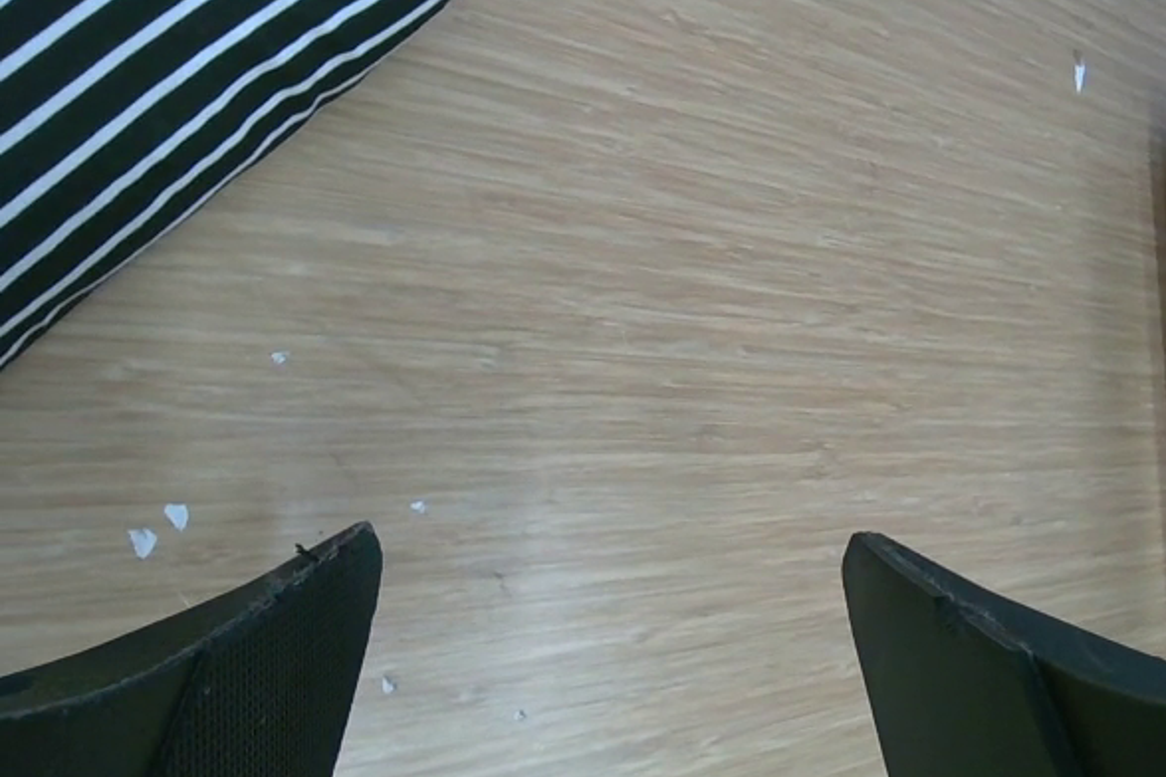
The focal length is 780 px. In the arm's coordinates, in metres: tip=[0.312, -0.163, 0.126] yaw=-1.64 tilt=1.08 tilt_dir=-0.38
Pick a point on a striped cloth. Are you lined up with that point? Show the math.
Striped cloth: pixel (147, 84)
Where the gripper would land, going straight down: (441, 549)
Offset right in the picture ≈ -0.085 m
Offset up in the picture ≈ 0.103 m
Picture right, in the arm's axes = (cos(yaw), sin(yaw)) = (cos(-1.64), sin(-1.64)) = (-0.069, -0.998)
Picture up, in the arm's axes = (-sin(yaw), cos(yaw)) = (0.998, -0.069)
Move = offset right · picture right + offset up · picture up = -0.085 · (-0.069, -0.998) + 0.103 · (0.998, -0.069) = (0.109, 0.078) m
Goal = tip + move = (0.312, -0.163) + (0.109, 0.078) = (0.421, -0.085) m
Distance to move = √(0.109² + 0.078²) = 0.134 m
Lined up (within 0.02 m)? 0.134 ≥ 0.02, so no
